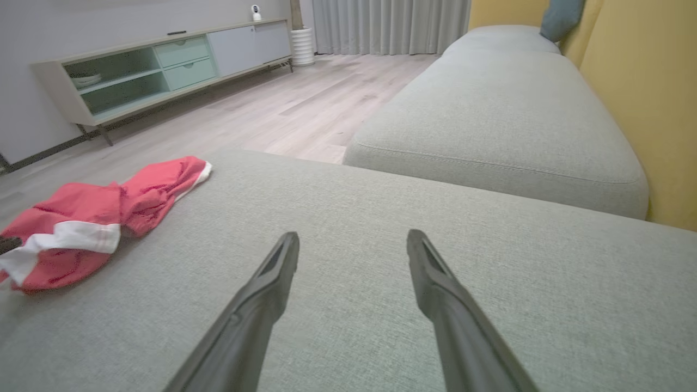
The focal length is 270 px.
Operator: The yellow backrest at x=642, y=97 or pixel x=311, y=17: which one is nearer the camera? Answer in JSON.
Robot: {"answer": "yellow backrest at x=642, y=97"}
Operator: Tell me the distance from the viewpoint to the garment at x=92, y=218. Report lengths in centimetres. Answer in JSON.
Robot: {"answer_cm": 27}
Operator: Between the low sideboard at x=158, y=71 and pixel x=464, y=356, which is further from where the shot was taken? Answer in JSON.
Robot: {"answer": "low sideboard at x=158, y=71"}
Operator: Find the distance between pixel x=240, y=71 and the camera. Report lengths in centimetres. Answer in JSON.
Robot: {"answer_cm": 233}
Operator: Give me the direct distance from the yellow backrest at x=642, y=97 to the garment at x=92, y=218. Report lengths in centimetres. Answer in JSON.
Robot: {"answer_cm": 95}
